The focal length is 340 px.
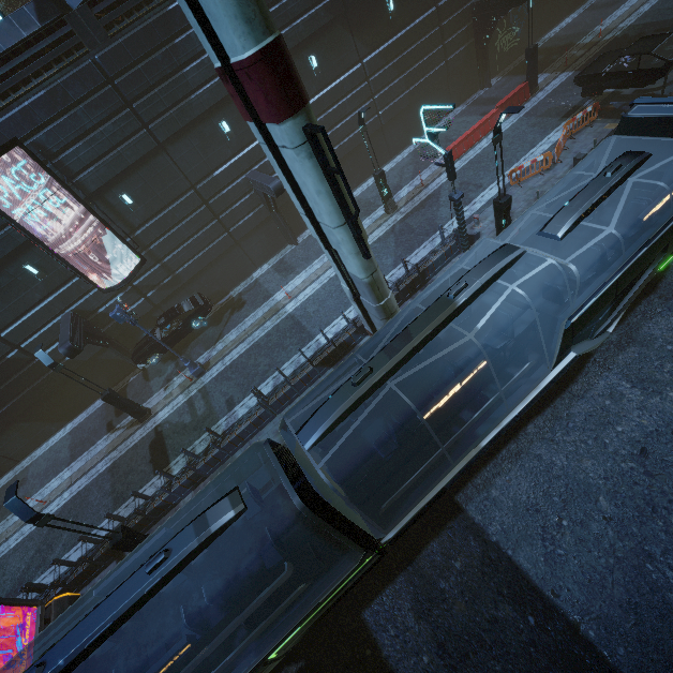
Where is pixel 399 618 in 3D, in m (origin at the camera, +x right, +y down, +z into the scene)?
(1.73, 7.79, 9.52)

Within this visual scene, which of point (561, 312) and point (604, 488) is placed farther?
point (604, 488)

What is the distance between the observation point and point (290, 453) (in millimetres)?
8586

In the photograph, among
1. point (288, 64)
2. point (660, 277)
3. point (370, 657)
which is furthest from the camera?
point (660, 277)

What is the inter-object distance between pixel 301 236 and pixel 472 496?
58.4 feet

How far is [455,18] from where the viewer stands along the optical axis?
69.4 feet

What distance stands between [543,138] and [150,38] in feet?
63.3

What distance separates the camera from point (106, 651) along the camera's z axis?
7.48m

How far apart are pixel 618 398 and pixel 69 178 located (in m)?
22.9

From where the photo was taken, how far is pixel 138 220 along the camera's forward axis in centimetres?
1762

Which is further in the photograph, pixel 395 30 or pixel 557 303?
pixel 395 30

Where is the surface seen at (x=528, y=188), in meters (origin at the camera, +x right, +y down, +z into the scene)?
(9.11, -7.03, 16.16)

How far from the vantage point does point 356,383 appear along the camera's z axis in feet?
22.7

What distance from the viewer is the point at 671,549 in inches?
321

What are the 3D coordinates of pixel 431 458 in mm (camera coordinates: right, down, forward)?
(2221, 2845, 8044)

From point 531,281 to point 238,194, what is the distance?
16038 millimetres

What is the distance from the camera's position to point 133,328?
2003 centimetres

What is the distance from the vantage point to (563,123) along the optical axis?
18059 mm

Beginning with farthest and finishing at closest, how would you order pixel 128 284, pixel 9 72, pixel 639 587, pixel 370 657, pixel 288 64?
pixel 128 284 → pixel 9 72 → pixel 370 657 → pixel 639 587 → pixel 288 64

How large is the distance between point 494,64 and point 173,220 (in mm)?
24894

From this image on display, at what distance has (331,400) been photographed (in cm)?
702

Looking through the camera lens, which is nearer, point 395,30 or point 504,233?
point 504,233

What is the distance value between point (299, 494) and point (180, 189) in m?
17.3
